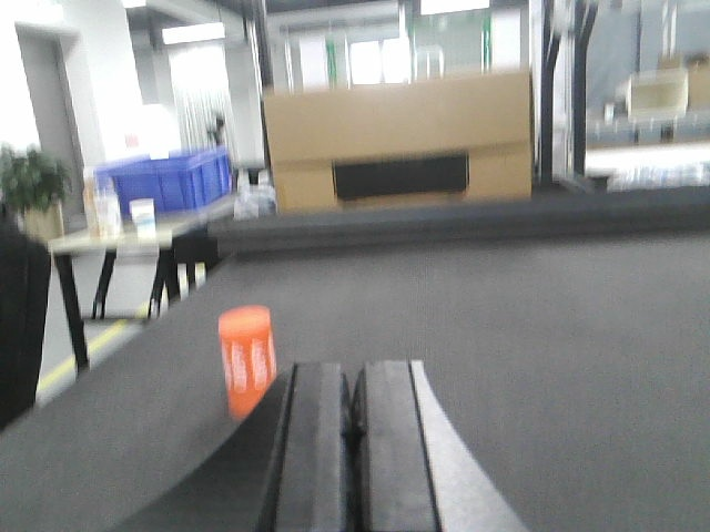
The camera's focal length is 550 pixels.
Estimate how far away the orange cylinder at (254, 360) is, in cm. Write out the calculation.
Actual span: about 4.4 cm
Endpoints: (223, 365), (275, 358)
Apparent span = sqrt((275 - 223)^2 + (365 - 358)^2) = 52 px
Depth = focal length * actual span / apparent span = 550 * 4.4 / 52 = 46.5 cm
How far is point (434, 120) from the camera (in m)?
0.984
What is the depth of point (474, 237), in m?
0.995
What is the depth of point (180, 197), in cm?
169.3
